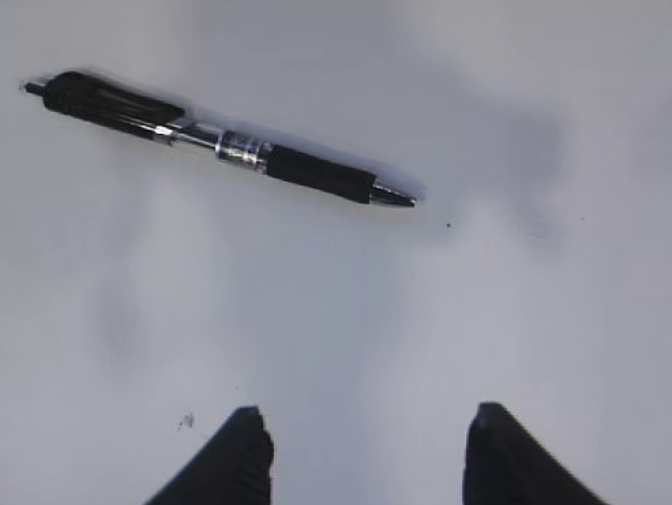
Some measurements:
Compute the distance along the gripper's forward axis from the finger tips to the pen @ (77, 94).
Around 15.1 cm to go.

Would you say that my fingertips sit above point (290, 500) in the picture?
Yes.

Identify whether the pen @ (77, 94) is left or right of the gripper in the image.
Left, judging by the image.

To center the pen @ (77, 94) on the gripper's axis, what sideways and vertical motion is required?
Shift 10.0 cm left and 3.5 cm up.

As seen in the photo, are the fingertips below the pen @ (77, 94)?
Yes.

